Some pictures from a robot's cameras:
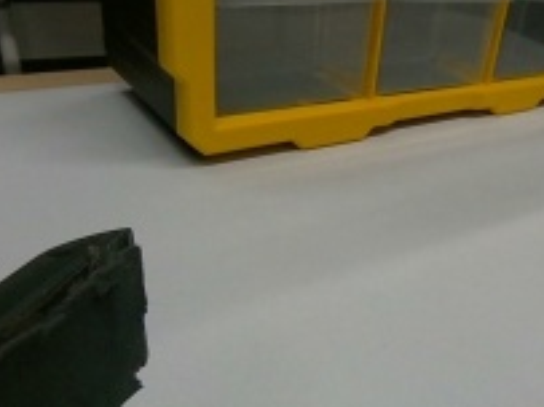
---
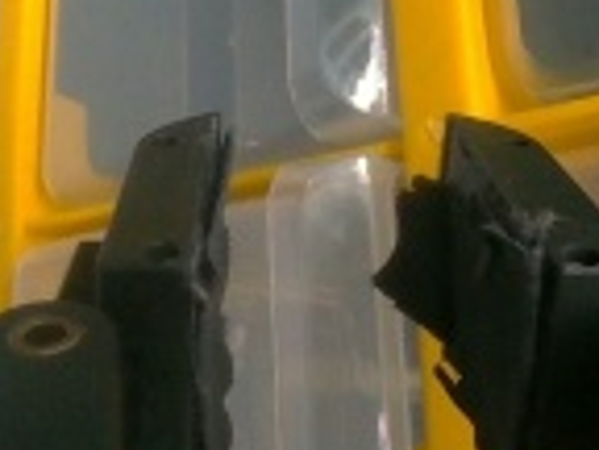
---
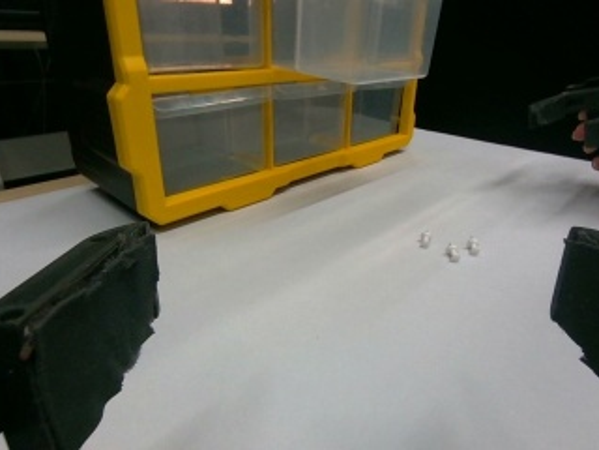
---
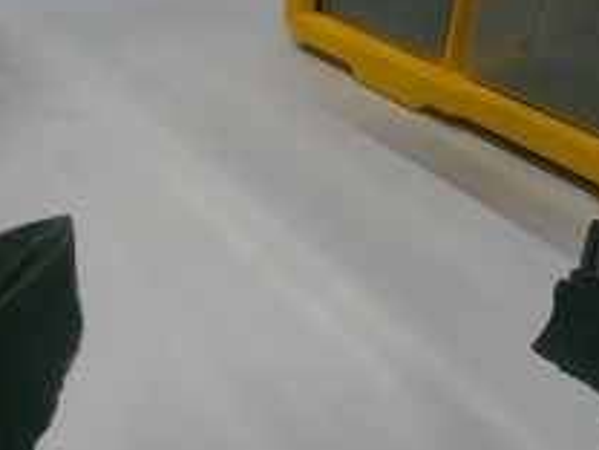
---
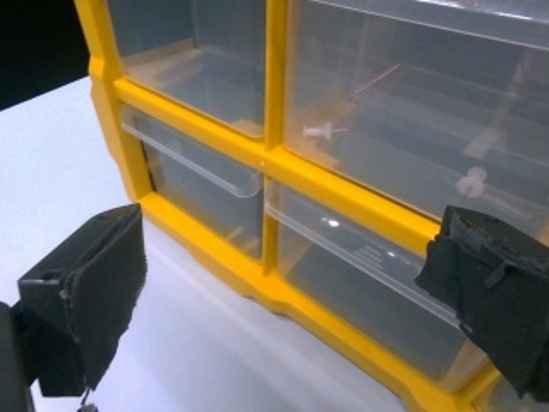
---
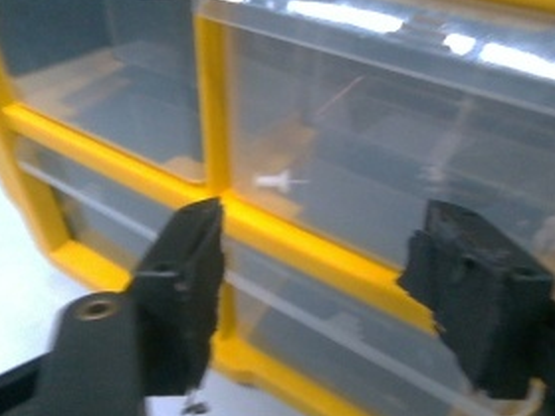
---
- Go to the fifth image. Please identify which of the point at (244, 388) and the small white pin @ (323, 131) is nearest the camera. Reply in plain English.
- The small white pin @ (323, 131), I think.
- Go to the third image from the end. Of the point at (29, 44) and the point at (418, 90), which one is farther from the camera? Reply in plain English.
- I'd go with the point at (29, 44).
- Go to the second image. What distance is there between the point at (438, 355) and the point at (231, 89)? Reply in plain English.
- Estimated: 66 mm.
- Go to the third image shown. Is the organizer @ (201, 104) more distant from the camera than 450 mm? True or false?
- false
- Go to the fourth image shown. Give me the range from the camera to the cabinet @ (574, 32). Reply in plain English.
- 281 mm or so.
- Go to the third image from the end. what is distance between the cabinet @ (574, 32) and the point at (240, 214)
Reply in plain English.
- My estimate is 167 mm.
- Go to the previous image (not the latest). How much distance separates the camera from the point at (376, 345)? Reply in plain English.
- Somewhere near 204 mm.
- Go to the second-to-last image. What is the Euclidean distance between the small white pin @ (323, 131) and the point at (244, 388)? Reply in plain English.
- That's roughly 151 mm.
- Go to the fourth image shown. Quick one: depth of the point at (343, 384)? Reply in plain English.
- It's about 204 mm away.
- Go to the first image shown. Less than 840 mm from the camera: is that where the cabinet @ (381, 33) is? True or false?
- true
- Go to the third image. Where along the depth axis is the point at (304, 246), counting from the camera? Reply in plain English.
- About 323 mm from the camera.
